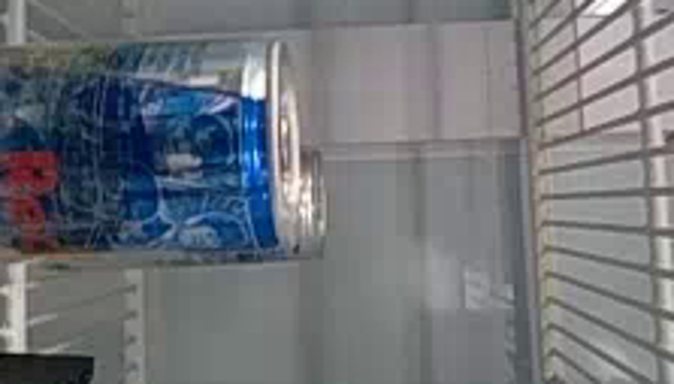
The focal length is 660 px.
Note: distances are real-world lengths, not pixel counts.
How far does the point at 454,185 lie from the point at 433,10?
0.426 ft

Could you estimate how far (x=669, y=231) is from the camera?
10.47 inches

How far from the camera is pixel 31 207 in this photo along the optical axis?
141mm

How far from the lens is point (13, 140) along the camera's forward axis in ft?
0.451

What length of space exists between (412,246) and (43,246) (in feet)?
1.127

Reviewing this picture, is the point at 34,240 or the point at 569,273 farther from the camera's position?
the point at 569,273

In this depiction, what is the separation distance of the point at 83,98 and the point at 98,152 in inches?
0.50

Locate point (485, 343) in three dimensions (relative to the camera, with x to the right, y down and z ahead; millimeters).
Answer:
(104, 106, 467)

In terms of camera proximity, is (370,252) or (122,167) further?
(370,252)

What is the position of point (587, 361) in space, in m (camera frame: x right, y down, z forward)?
(0.165, 0.111, 0.438)

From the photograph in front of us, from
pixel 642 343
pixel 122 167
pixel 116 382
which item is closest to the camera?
pixel 122 167

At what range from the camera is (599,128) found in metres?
0.333

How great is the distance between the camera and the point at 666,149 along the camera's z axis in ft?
0.868

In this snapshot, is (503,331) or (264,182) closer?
(264,182)

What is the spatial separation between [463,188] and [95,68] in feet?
1.167

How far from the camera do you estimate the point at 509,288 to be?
46.8 cm

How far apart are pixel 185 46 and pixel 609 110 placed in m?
0.348

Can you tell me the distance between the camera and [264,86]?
14.0 centimetres

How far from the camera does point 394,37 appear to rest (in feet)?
1.507

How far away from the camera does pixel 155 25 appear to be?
478 millimetres

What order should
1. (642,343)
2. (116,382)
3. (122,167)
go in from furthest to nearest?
(116,382) → (642,343) → (122,167)

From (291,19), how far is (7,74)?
351mm

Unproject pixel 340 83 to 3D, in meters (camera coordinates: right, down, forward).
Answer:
(0.002, -0.077, 0.461)
